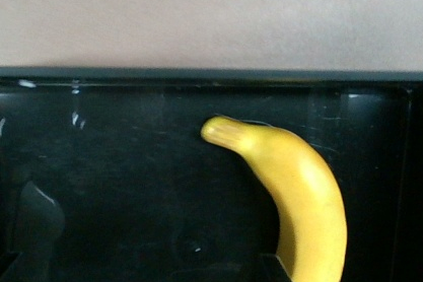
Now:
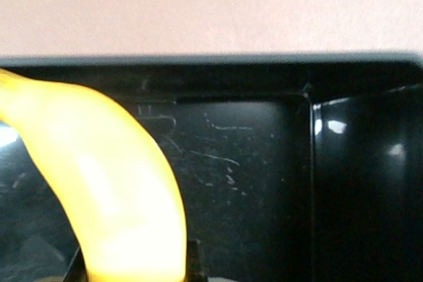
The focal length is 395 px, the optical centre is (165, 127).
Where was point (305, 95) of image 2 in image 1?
[408, 91]
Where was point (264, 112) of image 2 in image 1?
[366, 104]
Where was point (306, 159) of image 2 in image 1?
[400, 150]
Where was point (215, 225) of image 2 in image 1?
hidden
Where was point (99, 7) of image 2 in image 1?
out of view
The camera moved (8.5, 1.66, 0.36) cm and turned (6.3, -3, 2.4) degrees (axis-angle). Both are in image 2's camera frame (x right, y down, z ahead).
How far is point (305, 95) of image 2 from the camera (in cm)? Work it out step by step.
Match in image 1: (408, 91)
Lens distortion: small
Corrected for the turn = (408, 91) rotated by (-6.3, 3, -2.4) degrees = (435, 123)
Parallax in x = 435 − 305 = 130 px
Pixels from centre = 435 − 165 = 270 px
Depth = (focal length × move right − pixels from centre × move ahead) / parallax = (395 × 8.5 − 270 × 0.36) / 130 = (3357.5 − 97.2) / 130 = 3260.3 / 130 = 25.1 cm
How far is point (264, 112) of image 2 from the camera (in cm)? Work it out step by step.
Match in image 1: (366, 104)
Lens distortion: small
Corrected for the turn = (366, 104) rotated by (-6.3, 3, -2.4) degrees = (392, 138)
Parallax in x = 392 − 264 = 128 px
Pixels from centre = 392 − 165 = 227 px
Depth = (focal length × move right − pixels from centre × move ahead) / parallax = (395 × 8.5 − 227 × 0.36) / 128 = (3357.5 − 81.72) / 128 = 3275.78 / 128 = 25.6 cm
